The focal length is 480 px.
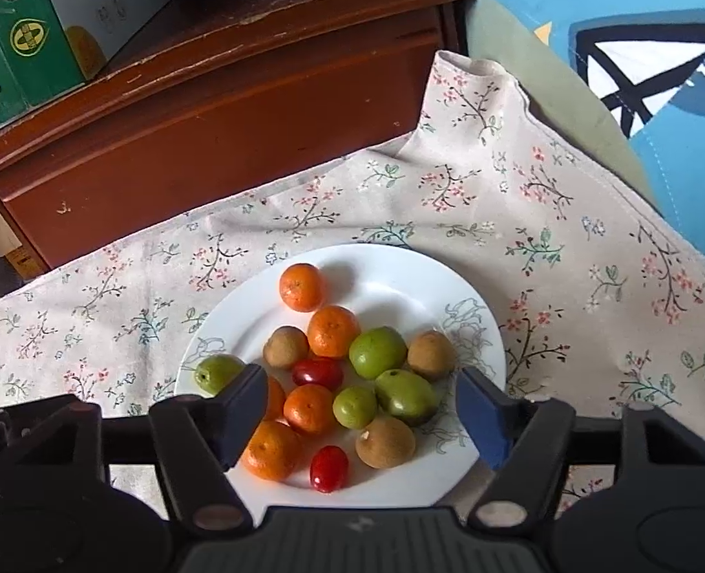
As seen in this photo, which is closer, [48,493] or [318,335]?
[48,493]

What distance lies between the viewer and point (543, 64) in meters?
0.27

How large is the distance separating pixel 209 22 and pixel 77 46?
10.7 cm

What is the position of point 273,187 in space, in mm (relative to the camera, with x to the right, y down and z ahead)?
(-72, -89, 423)

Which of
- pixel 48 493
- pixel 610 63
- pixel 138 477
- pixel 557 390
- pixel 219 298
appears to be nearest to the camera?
pixel 48 493

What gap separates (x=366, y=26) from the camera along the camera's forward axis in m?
0.34

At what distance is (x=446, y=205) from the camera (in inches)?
14.65

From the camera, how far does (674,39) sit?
0.15 metres

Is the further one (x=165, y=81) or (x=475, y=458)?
(x=165, y=81)

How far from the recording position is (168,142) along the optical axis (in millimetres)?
370

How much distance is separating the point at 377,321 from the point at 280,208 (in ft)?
0.53

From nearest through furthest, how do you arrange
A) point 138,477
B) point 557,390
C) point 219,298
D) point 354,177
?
point 557,390
point 138,477
point 219,298
point 354,177

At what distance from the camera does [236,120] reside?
0.37m

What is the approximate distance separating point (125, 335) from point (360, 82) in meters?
0.28

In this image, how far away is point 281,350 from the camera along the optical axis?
0.29m

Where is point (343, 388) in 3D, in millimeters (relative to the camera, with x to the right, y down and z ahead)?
(-5, 59, 277)

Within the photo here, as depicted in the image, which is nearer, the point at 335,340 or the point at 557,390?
the point at 557,390

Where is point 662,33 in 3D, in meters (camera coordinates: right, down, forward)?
(0.134, -0.108, 0.155)

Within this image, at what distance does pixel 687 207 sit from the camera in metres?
0.18

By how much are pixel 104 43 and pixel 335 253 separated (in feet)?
0.88

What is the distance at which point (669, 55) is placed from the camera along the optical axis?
0.515 ft

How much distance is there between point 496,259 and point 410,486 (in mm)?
167

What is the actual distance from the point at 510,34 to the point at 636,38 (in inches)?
5.44
